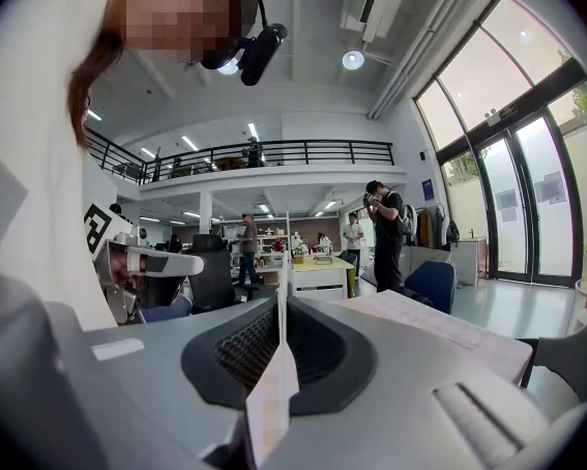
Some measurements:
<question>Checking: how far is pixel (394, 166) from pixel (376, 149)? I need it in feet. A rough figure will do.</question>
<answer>3</answer>
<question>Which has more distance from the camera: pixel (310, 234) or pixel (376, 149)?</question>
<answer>pixel (310, 234)</answer>
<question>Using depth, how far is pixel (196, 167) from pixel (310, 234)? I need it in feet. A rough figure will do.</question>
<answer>19</answer>
